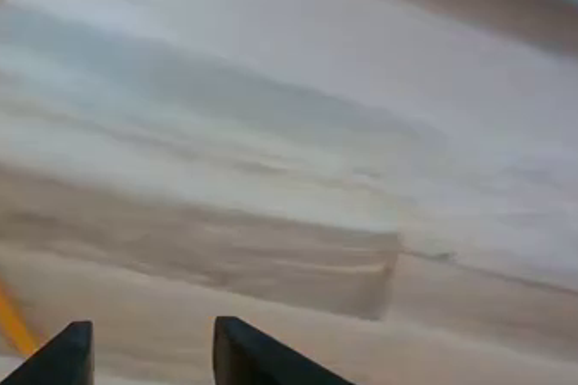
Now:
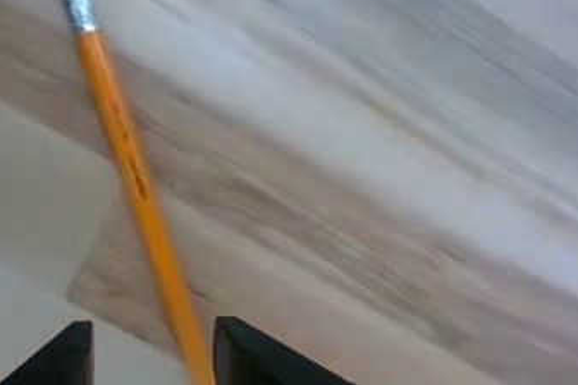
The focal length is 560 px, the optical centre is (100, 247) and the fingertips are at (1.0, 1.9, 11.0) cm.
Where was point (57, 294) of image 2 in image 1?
out of view
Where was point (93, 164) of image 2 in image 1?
out of view
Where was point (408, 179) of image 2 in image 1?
[146, 175]
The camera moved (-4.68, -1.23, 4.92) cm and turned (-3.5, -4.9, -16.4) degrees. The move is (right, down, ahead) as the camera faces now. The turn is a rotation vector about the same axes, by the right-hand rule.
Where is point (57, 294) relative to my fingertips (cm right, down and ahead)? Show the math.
Same point in image 1: out of view, so can't triangulate
Depth by eye ≈ 17.5 cm
Right of the camera = (x - centre x) * depth / focal length = (57 - 100) * 17.5 / 560 = -1.3 cm
Down from the camera = (y - centre y) * depth / focal length = (294 - 247) * 17.5 / 560 = 1.5 cm
From the fingertips = (right, down, depth) - fingertips = (-1.3, 1.5, 17.5) - (1.0, 1.9, 11.0) = (-2.3, -0.4, 6.5) cm
Between the fingers? no
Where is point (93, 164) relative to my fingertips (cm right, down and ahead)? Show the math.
Same point in image 1: out of view, so can't triangulate
Depth by eye ≈ 16.4 cm
Right of the camera = (x - centre x) * depth / focal length = (93 - 100) * 16.4 / 560 = -0.2 cm
Down from the camera = (y - centre y) * depth / focal length = (164 - 247) * 16.4 / 560 = -2.4 cm
From the fingertips = (right, down, depth) - fingertips = (-0.2, -2.4, 16.4) - (1.0, 1.9, 11.0) = (-1.2, -4.3, 5.4) cm
Between the fingers? no
